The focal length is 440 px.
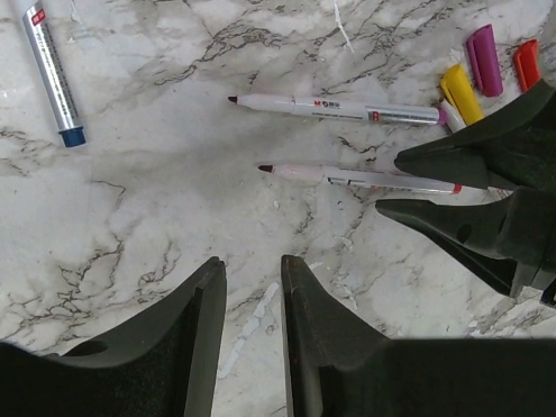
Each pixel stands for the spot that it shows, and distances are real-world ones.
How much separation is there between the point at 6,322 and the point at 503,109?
0.236 meters

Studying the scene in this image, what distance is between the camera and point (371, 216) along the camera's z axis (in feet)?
0.875

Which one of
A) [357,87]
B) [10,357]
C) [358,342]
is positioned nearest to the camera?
[10,357]

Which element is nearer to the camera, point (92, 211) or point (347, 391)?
point (347, 391)

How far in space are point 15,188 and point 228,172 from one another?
0.097 meters

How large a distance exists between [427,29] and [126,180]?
187 millimetres

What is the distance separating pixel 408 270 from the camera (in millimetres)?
287

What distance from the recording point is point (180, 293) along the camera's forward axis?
0.106 m

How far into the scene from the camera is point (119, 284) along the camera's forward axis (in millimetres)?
217

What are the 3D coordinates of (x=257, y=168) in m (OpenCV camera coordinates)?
(-0.011, -0.021, 0.231)

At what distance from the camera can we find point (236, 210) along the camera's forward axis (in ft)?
0.761

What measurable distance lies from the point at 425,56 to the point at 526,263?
0.161 metres

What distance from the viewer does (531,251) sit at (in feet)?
0.426

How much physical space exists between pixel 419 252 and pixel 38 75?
0.235 metres

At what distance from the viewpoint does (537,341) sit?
0.035 metres

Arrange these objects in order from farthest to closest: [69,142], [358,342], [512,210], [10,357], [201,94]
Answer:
[201,94]
[69,142]
[512,210]
[358,342]
[10,357]

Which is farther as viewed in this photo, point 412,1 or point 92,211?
point 412,1

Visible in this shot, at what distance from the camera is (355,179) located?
0.244 meters

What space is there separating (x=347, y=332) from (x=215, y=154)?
15.4 centimetres

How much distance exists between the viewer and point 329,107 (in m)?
0.228

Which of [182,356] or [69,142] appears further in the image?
[69,142]

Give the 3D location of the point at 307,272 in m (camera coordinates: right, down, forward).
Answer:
(0.008, 0.018, 0.125)

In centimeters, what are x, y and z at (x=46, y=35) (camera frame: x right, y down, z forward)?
(-9.3, -6.9, 17.4)
